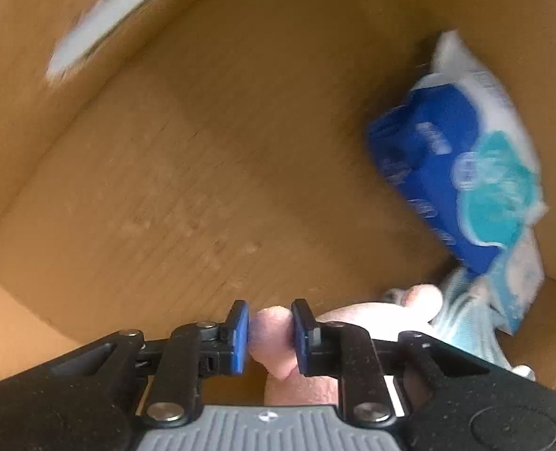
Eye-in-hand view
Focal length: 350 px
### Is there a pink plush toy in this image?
yes

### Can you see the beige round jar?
no

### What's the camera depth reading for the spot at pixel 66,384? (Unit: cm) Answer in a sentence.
That's 6cm.

